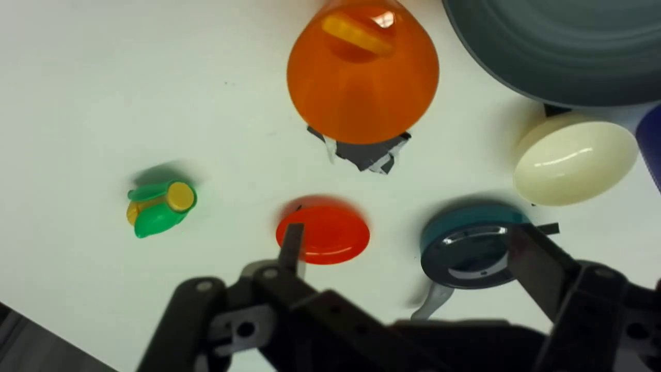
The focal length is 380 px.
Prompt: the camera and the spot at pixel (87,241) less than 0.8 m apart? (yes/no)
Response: yes

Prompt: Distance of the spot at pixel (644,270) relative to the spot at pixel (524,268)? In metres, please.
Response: 0.404

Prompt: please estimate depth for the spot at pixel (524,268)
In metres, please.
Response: 0.145

